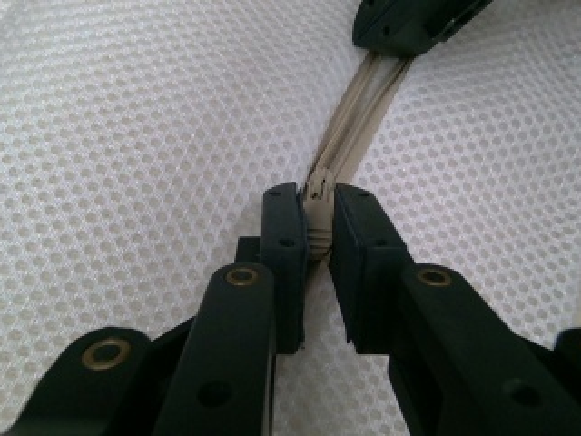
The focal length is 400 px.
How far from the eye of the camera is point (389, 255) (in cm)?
7.1

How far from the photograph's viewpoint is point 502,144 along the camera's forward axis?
0.430 feet

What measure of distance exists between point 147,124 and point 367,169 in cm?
6.9

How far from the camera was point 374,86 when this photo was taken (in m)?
0.13

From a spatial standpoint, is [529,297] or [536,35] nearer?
[529,297]

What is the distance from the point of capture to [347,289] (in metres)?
0.08

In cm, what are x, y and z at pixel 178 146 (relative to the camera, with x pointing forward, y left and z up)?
(11.9, 3.4, 2.2)

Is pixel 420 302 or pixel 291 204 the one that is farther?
pixel 291 204

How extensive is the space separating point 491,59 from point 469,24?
0.01 m

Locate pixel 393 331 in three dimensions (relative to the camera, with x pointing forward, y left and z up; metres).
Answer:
(0.074, -0.019, -0.021)

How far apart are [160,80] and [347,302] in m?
0.09

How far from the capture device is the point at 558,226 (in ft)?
0.41

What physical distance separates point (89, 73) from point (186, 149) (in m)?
0.04

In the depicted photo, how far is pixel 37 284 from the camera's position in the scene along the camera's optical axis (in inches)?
4.13

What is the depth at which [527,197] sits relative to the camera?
12.7 cm

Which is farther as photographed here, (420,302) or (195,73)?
(195,73)

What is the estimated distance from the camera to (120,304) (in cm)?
10.6
